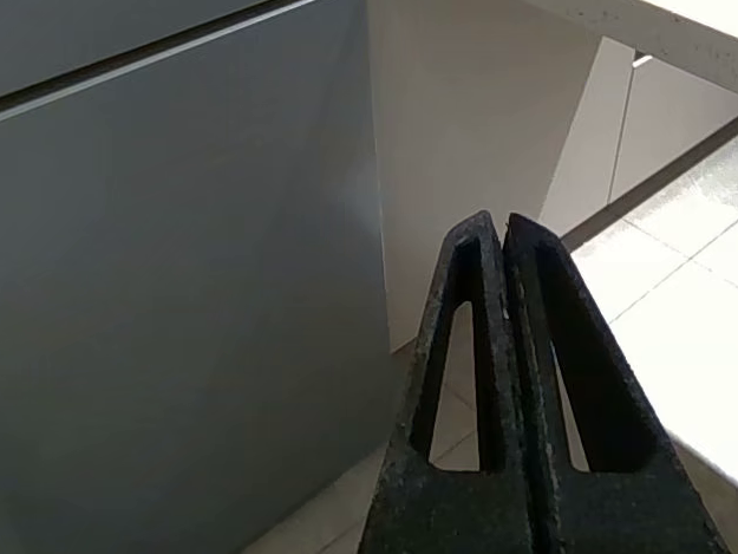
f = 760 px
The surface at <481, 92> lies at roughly 100.8 cm from the camera.
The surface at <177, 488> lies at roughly 92.3 cm from the camera.
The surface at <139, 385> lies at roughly 79.1 cm from the camera.
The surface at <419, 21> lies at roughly 86.0 cm from the camera.
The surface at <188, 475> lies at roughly 92.2 cm from the camera.
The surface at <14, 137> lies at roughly 57.7 cm from the camera.
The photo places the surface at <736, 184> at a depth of 161.2 cm.
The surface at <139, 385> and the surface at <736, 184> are 136.1 cm apart.
